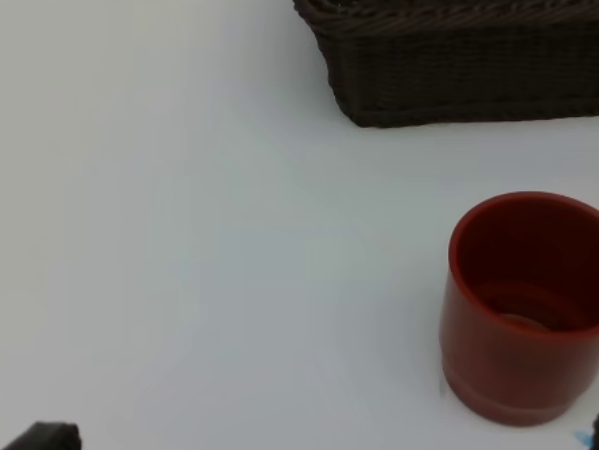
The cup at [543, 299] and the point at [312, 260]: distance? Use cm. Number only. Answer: 13.3
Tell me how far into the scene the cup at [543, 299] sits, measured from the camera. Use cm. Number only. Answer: 43.7
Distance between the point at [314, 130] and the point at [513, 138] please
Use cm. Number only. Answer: 13.6
